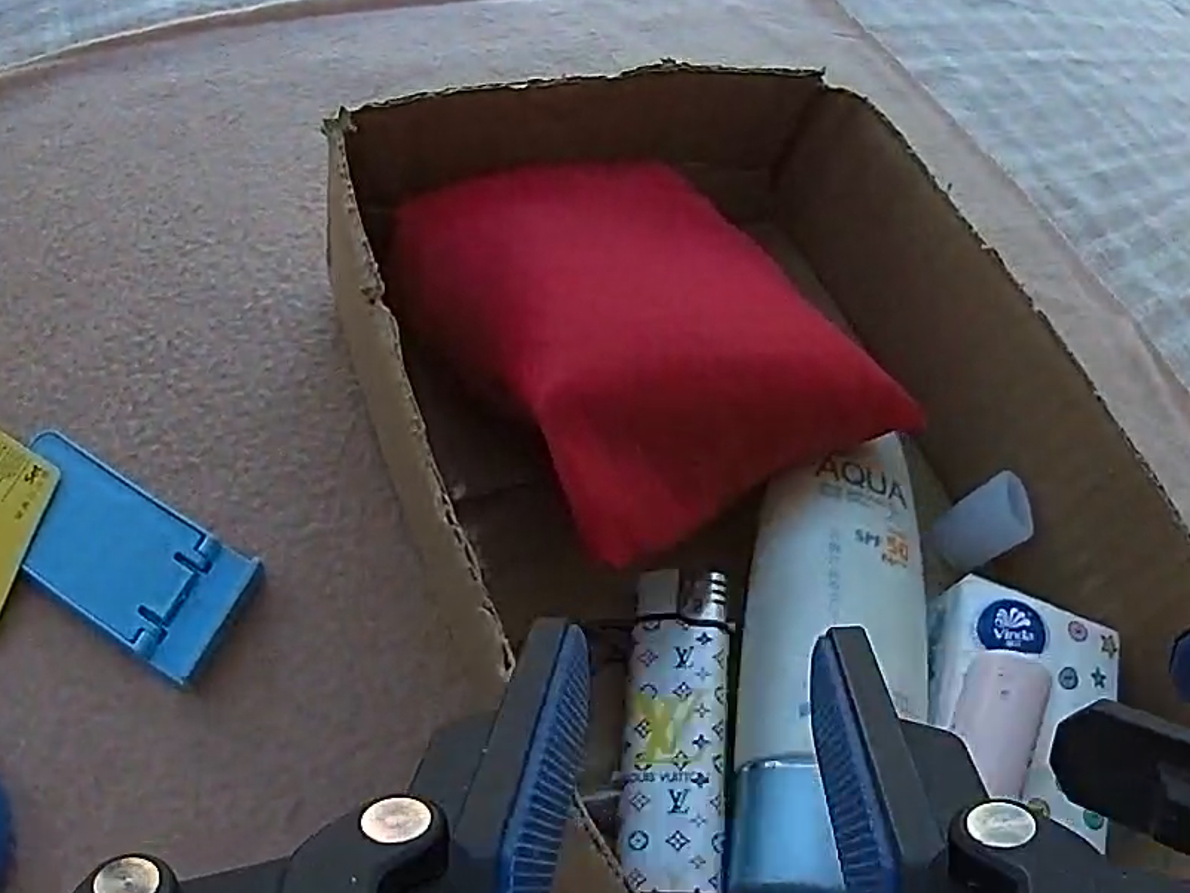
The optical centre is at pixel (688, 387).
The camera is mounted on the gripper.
Relative to the camera, what is the 3D location of the patterned white lighter? Give three values in centimeters along the axes x right, y down, z forward.
(-0.6, 7.7, 19.0)
Using the camera axes x right, y down, z forward, what are the x, y, z coordinates of the small white bottle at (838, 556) in centimeters?
(3.4, 3.7, 21.9)
